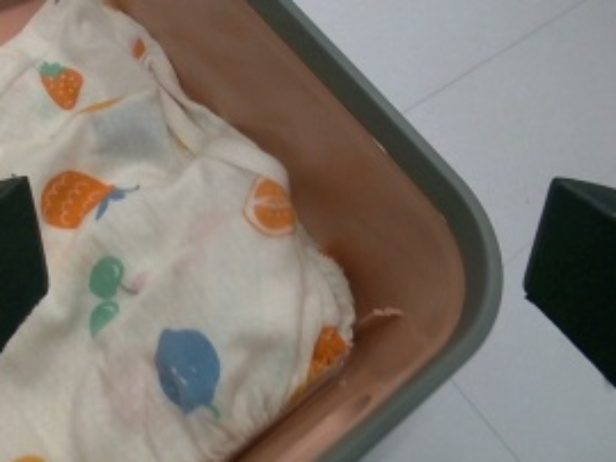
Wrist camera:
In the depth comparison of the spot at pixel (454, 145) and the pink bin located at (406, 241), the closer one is the pink bin located at (406, 241).
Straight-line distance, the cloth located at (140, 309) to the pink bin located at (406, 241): 9.4 cm.
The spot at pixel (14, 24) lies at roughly 23.4 cm from the camera.
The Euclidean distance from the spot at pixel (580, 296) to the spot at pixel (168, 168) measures 16.7 cm.
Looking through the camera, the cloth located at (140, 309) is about 17.0 cm away.
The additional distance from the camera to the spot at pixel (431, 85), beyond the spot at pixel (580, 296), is 20.2 cm.
